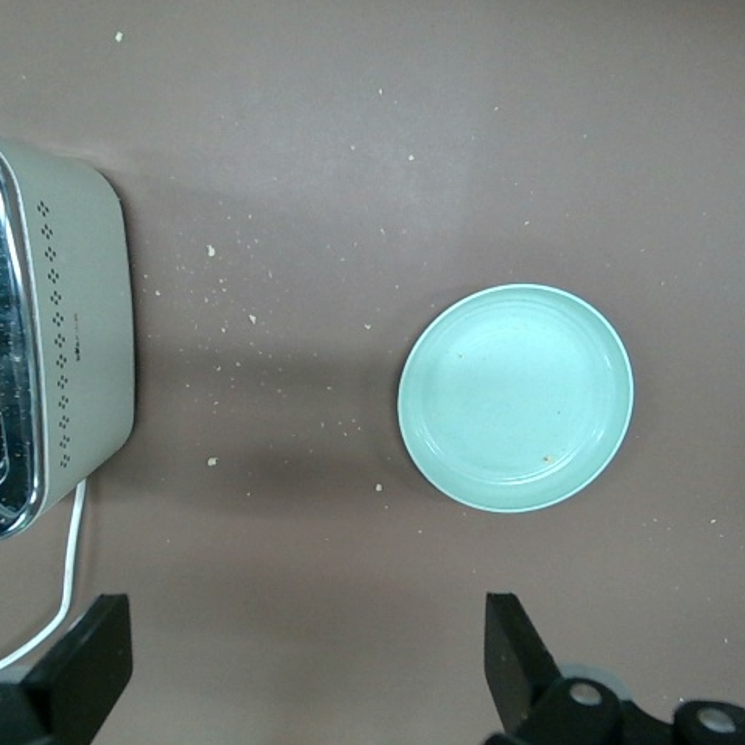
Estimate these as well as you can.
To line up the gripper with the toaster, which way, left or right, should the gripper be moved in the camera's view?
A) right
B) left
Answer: B
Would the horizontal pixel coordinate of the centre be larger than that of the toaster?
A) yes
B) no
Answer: A
